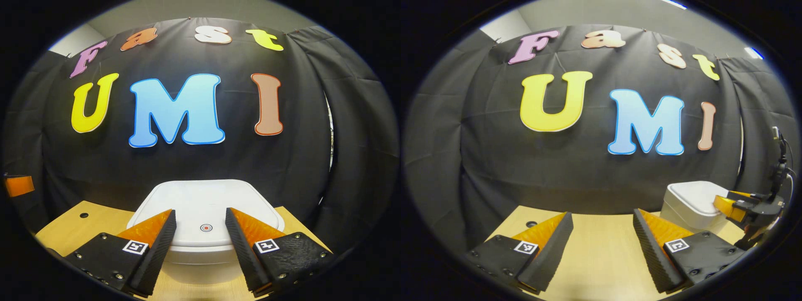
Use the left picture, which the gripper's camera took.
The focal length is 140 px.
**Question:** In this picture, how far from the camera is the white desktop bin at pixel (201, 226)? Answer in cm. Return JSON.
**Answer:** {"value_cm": 13.1}

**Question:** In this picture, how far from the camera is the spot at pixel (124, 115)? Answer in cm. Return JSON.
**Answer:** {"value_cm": 43.1}

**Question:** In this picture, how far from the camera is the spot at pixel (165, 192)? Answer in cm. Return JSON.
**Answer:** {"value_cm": 22.5}

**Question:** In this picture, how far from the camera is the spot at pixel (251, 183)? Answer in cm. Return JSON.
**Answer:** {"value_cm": 51.6}

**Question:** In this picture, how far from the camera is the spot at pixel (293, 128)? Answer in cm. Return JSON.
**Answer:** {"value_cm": 48.5}

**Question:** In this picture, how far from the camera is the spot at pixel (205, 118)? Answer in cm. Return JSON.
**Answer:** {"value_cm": 42.7}

